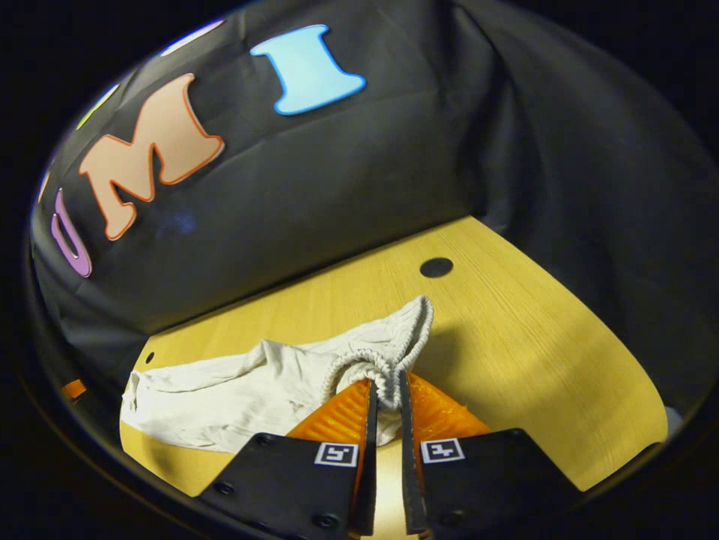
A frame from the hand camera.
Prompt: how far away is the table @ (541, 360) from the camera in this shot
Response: 0.182 meters

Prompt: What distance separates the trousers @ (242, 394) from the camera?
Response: 0.269 meters

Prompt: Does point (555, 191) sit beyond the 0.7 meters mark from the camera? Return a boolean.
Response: false

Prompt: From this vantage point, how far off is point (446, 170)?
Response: 0.410 meters

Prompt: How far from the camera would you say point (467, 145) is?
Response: 0.384 meters

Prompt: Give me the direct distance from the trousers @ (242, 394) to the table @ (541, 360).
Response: 0.383 meters

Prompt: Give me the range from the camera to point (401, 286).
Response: 0.380 meters

